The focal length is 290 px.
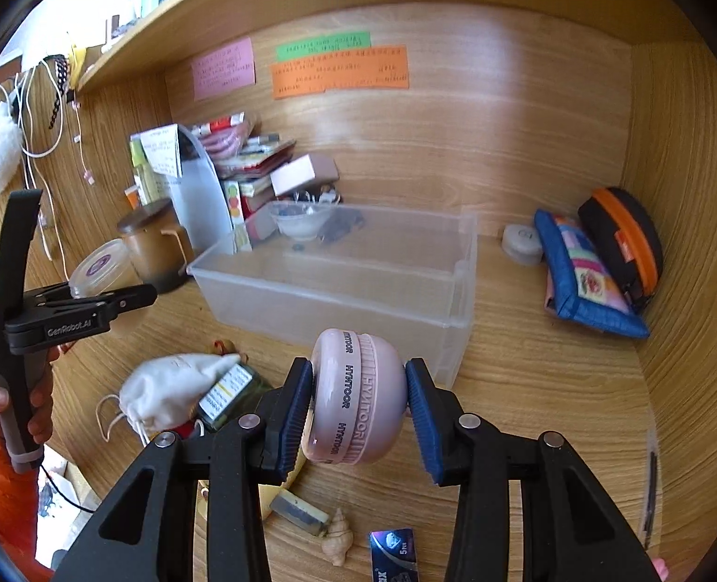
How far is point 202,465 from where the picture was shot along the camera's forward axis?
5.8cm

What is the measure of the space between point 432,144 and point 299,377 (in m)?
0.36

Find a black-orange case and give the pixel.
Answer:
[627, 238]

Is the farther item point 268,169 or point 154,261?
point 268,169

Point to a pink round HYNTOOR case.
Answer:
(356, 397)

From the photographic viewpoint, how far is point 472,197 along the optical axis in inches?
14.70

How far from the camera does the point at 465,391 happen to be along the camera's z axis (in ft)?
0.70

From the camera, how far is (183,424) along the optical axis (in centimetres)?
16.7

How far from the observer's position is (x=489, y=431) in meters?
0.07

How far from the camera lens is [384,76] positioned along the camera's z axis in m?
0.30

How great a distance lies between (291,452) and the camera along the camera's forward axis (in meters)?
0.07

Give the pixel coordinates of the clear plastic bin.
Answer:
[342, 285]

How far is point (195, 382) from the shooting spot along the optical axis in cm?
17.1

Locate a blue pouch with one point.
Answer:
(585, 275)

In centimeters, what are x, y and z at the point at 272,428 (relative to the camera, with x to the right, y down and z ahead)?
(-2.3, 3.8, 7.0)

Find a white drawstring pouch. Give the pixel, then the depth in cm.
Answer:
[170, 392], 15.6 cm

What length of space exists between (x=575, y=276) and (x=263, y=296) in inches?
11.30

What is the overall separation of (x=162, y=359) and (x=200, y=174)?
281 millimetres

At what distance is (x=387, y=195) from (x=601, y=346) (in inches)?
13.97

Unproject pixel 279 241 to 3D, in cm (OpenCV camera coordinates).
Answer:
(-11.0, -7.0, 38.9)

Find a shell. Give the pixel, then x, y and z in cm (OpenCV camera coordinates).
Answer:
(338, 536), at (-1.1, 14.2, 12.1)

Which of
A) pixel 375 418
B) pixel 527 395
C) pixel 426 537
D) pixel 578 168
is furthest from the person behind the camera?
pixel 578 168

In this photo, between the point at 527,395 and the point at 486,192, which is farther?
the point at 486,192
